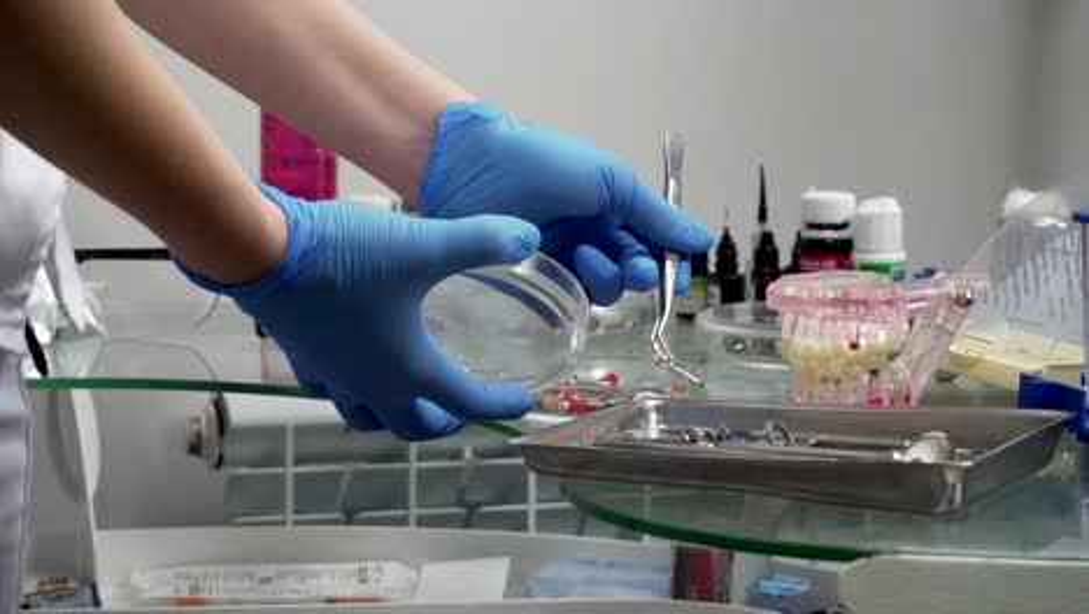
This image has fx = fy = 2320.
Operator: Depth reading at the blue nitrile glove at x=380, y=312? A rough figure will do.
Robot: 105 cm
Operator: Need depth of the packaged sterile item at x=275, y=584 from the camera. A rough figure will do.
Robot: 156 cm
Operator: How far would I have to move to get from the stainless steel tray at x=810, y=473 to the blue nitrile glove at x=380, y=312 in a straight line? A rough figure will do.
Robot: 21 cm
